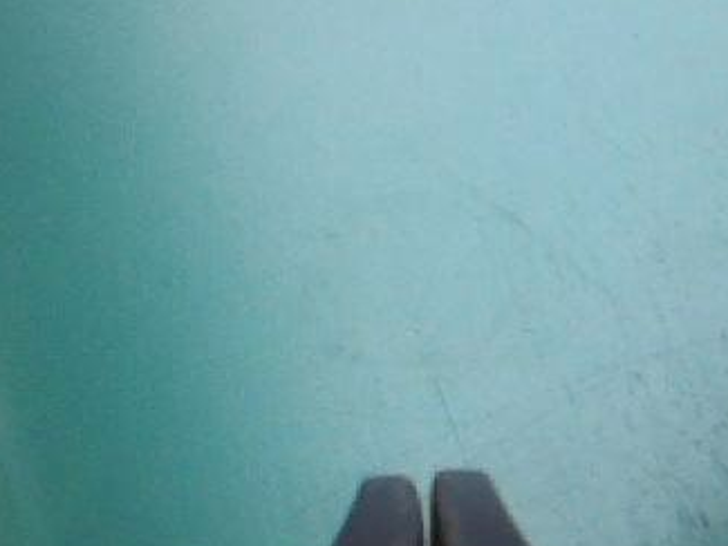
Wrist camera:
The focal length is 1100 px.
excess range of the surface at (236, 106) relative to the surface at (225, 488) ... 73 millimetres.
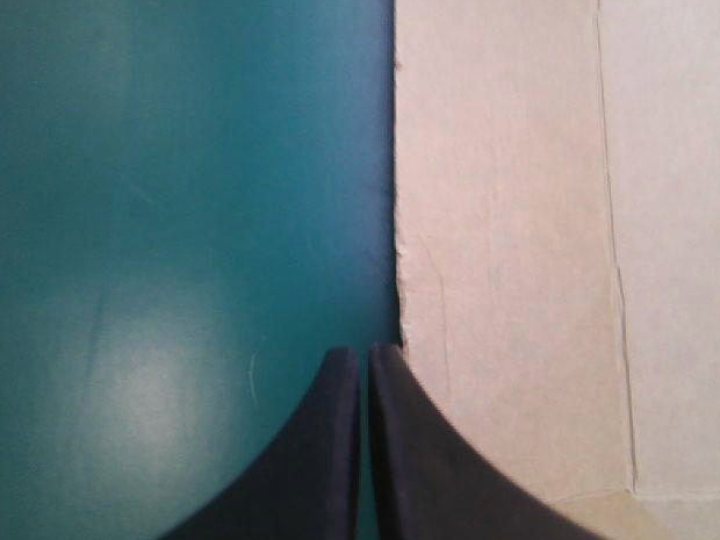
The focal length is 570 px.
excess range of the surface at (592, 454) relative to the surface at (404, 378) ... 136 millimetres.
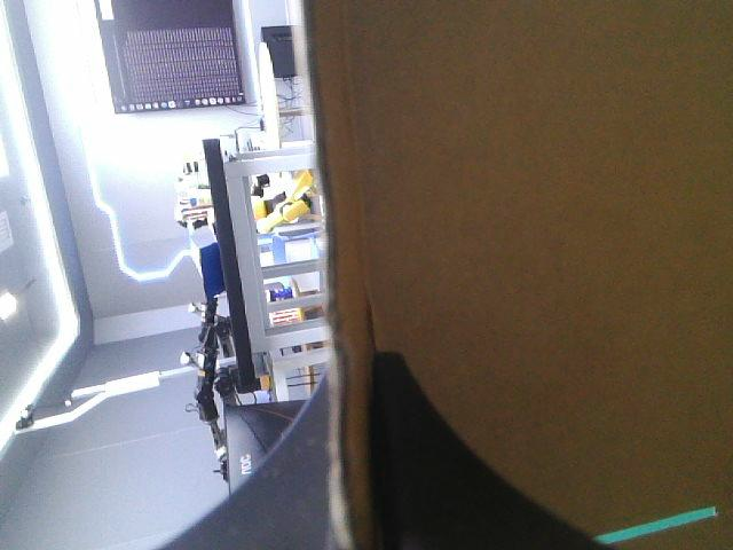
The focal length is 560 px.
excess range of the surface at (132, 433) relative to the surface at (277, 331) ... 2262 millimetres.
